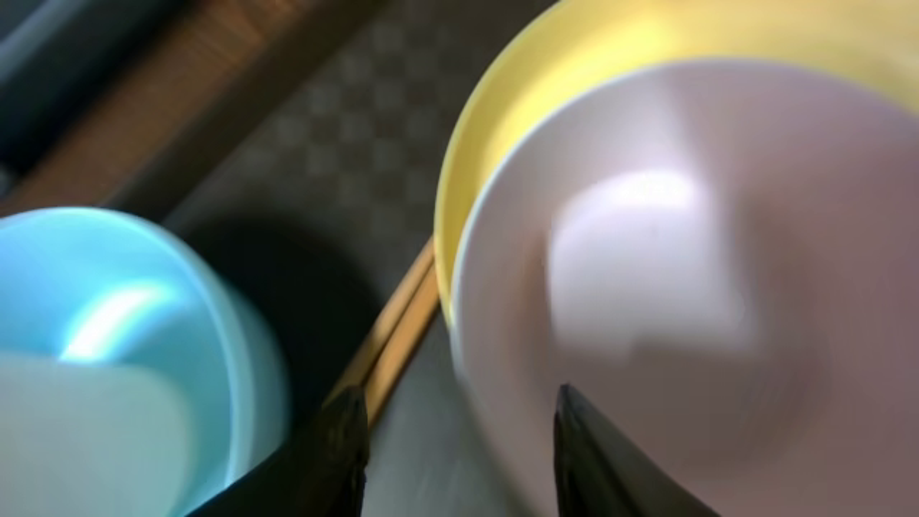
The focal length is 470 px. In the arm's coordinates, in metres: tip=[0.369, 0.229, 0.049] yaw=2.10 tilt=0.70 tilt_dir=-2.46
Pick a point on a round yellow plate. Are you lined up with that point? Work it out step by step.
Round yellow plate: at (595, 38)
Spot straight below the gripper: (477, 411)
Offset right in the picture: about 0.044 m
Offset up in the picture: about 0.124 m
Picture right, in the arm's axes = (cos(yaw), sin(yaw)) = (cos(2.10), sin(2.10)) = (-0.505, 0.863)
Picture up, in the arm's axes = (-sin(yaw), cos(yaw)) = (-0.863, -0.505)
Move = offset right * picture right + offset up * picture up = 0.044 * (-0.505, 0.863) + 0.124 * (-0.863, -0.505) = (-0.129, -0.025) m
New position = tip + move = (0.369, 0.229) + (-0.129, -0.025) = (0.240, 0.204) m
Distance to move = sqrt((-0.129)^2 + (-0.025)^2) = 0.131 m
Lined up (within 0.02 m)? 0.131 >= 0.02, so no
